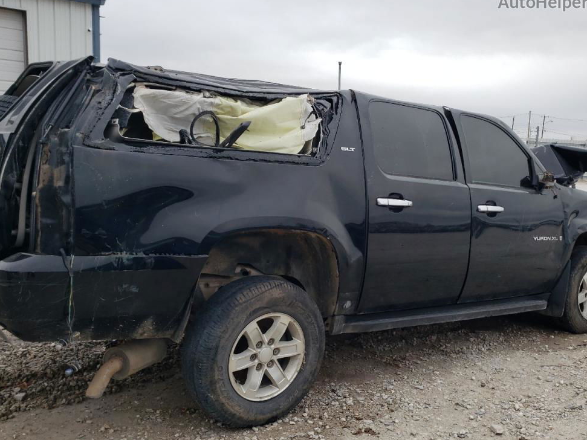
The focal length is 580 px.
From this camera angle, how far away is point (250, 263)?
331 centimetres

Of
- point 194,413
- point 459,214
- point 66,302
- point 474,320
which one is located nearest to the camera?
point 66,302

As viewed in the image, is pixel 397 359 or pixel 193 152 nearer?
pixel 193 152

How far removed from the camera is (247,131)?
325 cm

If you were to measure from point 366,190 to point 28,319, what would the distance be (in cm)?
196

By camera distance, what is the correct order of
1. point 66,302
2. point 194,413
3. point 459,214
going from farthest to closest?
point 459,214, point 194,413, point 66,302

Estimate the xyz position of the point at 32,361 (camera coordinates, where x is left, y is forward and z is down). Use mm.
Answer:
(1754, 3917, 954)

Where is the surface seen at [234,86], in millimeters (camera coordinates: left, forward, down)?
(340, 3428, -774)

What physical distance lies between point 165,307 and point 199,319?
231 mm

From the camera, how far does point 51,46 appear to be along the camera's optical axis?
423 inches

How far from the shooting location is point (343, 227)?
339 centimetres

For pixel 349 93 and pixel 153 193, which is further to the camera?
pixel 349 93

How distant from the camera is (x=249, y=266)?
11.0ft

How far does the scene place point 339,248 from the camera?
133 inches

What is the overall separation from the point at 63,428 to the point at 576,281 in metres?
4.03

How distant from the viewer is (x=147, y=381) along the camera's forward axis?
3.71 m

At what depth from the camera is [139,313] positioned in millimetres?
2797

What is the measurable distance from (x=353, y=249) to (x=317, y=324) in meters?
0.49

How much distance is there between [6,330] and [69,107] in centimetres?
108

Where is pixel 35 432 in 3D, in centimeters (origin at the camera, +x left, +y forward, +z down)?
(135, 303, 111)

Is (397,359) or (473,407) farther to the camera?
(397,359)

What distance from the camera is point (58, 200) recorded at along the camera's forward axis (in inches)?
103

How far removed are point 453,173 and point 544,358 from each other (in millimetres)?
1636
